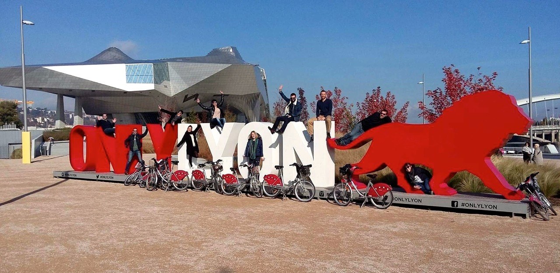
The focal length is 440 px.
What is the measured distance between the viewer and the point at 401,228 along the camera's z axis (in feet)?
26.6

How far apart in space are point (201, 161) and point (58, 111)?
43944mm

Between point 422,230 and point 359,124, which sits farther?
point 359,124

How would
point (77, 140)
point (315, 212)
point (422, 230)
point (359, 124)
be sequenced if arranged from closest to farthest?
point (422, 230), point (315, 212), point (359, 124), point (77, 140)

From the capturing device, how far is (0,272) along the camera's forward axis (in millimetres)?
5531

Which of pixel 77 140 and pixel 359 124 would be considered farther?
pixel 77 140

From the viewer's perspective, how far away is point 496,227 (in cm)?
820

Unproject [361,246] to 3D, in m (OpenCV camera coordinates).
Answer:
(1.24, 1.67, 6.79)

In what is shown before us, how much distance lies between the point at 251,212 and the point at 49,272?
4.82 metres

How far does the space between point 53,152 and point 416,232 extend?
32.6 meters

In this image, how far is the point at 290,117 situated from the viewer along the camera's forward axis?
12.8 metres

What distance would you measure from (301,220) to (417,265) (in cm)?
333

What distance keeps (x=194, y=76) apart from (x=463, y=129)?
4639cm

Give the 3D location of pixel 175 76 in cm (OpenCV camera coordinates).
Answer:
(-1282, -739, 5428)

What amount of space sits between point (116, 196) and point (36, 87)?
46.1 meters

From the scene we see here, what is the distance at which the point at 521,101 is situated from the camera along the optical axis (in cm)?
6366

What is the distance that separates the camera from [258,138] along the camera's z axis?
43.3ft

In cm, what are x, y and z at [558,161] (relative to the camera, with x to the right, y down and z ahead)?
(1543, 138, 2458)

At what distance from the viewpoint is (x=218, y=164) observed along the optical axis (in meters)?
13.3

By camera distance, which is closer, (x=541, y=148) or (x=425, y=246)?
(x=425, y=246)

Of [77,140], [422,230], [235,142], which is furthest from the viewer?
[77,140]

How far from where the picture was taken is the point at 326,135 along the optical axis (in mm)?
12062

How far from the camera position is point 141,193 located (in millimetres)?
12945
